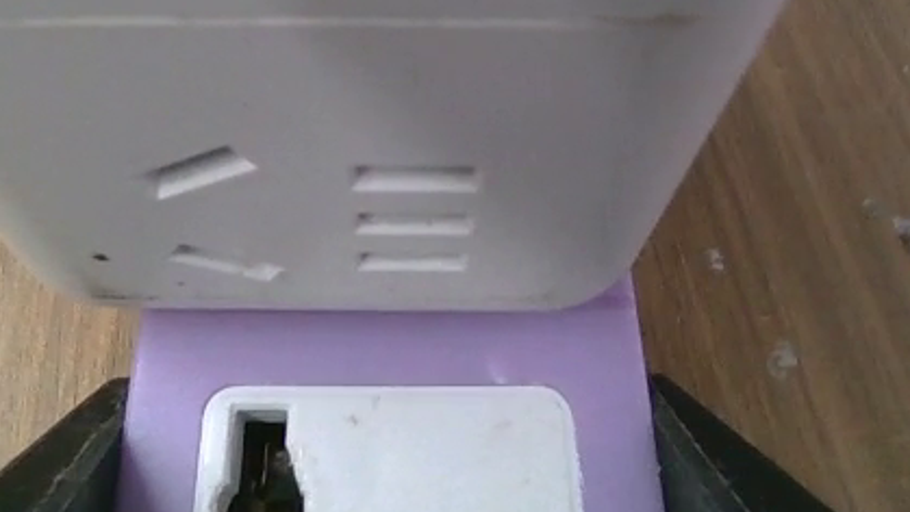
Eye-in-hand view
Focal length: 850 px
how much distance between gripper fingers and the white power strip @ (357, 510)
Approx. 2.0 cm.
